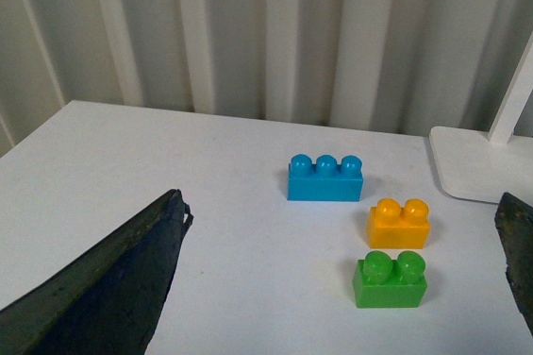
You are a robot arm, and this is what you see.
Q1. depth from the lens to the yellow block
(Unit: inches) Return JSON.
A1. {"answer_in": 16.7}

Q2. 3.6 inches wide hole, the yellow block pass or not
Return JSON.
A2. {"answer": true}

